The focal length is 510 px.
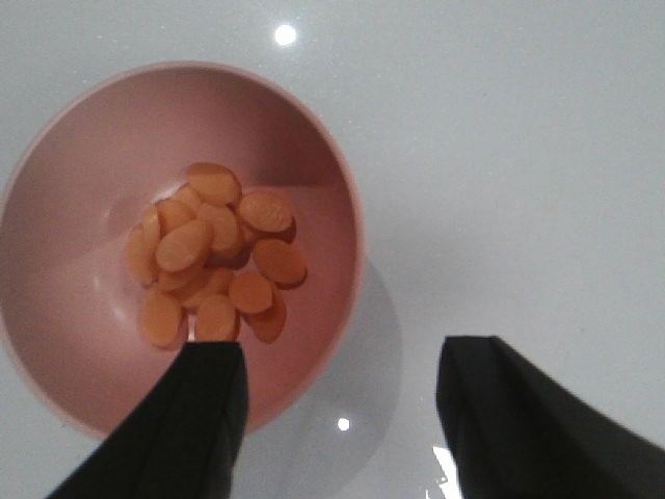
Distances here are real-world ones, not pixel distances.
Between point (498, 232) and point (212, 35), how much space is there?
170 mm

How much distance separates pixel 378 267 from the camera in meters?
0.23

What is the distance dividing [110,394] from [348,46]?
187 millimetres

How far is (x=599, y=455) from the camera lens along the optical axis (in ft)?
0.22

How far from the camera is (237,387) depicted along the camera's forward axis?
10.4 centimetres

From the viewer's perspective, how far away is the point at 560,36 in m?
0.24

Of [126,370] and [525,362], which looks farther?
[126,370]

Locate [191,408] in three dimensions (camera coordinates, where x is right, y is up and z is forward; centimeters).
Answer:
(-2.5, -3.1, 9.4)

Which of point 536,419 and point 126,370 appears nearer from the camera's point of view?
point 536,419

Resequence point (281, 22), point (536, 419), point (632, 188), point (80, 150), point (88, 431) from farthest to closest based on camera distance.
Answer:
point (281, 22) → point (632, 188) → point (80, 150) → point (88, 431) → point (536, 419)

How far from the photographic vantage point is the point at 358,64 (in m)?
0.25

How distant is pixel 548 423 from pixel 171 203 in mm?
190

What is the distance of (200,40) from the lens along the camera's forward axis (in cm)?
26.0

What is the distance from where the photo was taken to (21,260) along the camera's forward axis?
19.6 cm

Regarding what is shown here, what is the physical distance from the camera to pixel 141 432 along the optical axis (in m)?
0.09

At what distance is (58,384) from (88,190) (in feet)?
0.26

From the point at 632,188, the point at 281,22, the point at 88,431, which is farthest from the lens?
the point at 281,22

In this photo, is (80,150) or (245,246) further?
(245,246)

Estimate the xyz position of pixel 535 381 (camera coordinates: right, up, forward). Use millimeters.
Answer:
(35, -24, 87)

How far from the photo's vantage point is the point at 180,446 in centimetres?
8.5

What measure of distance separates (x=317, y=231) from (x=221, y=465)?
0.14 meters

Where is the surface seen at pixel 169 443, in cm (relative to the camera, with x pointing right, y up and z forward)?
(-2.6, -3.4, 8.5)

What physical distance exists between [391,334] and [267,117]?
0.353 ft
